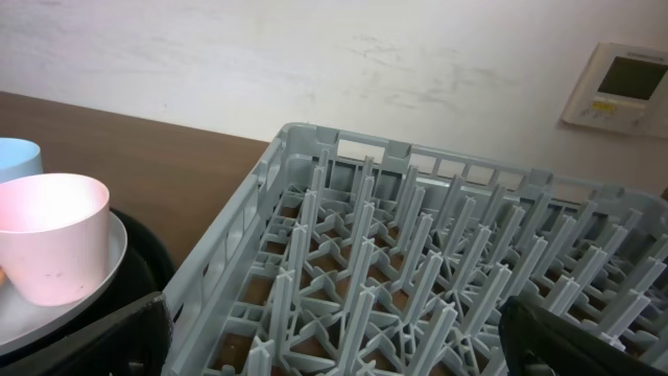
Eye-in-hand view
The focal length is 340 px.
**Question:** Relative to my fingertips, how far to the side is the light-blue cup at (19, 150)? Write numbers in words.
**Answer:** Twenty-seven centimetres to the left.

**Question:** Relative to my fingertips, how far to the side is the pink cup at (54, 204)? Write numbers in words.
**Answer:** Twenty-three centimetres to the left.

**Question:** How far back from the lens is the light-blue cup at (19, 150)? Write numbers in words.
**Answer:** Twenty-nine centimetres.

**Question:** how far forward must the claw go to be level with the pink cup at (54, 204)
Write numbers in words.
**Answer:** Seventeen centimetres.

